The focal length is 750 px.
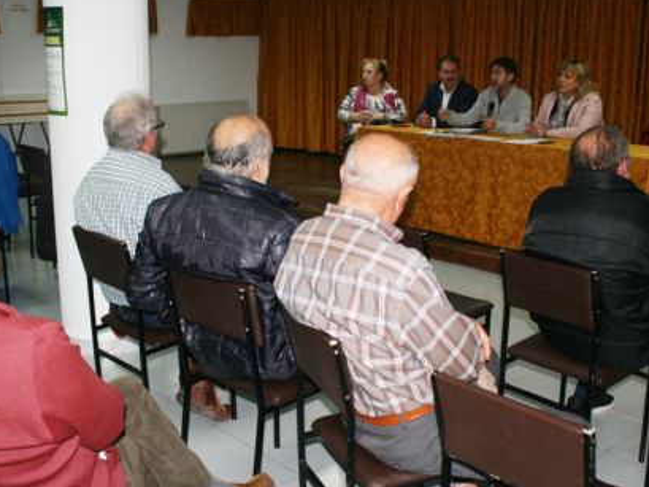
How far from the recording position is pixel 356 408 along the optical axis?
208 cm

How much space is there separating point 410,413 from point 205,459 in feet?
4.03

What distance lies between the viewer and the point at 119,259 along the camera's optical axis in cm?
286

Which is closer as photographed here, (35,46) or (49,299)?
(49,299)

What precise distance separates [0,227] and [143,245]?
229 centimetres

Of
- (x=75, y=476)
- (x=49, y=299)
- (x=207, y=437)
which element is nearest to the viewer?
(x=75, y=476)

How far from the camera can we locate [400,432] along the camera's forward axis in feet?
6.52

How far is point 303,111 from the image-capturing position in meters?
11.5

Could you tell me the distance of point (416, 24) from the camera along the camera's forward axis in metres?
10.0

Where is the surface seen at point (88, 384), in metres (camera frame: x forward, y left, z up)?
(1.45, 0.45, -0.27)

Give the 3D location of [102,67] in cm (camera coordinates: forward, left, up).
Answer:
(371, 108, 86)

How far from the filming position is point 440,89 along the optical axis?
6594mm

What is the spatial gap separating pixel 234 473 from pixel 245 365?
0.50 m

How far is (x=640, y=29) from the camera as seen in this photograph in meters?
8.04

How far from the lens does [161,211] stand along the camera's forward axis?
8.89 ft

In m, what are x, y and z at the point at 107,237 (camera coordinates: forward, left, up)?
(2.86, 0.82, 0.02)

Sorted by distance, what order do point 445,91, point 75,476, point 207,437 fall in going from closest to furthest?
point 75,476 → point 207,437 → point 445,91

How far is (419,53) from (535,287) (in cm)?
787

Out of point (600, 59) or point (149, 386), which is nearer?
point (149, 386)

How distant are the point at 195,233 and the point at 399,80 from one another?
823 cm

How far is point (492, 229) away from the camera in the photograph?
5580 millimetres

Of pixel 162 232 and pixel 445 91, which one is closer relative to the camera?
pixel 162 232

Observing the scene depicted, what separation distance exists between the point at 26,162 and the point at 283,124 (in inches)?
252
